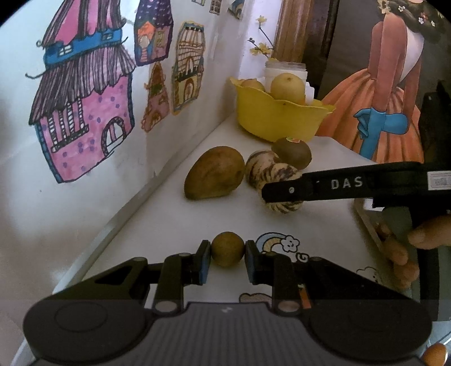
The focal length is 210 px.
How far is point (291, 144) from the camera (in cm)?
29.1
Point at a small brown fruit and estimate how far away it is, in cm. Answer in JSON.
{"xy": [228, 249], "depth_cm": 14.3}
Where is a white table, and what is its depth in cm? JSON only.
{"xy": [157, 225], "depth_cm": 18.3}
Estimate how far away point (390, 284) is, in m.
0.16
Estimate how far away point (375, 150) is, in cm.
65.5
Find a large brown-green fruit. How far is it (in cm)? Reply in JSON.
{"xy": [215, 172], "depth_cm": 20.3}
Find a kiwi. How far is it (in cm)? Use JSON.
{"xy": [293, 152], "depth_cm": 29.0}
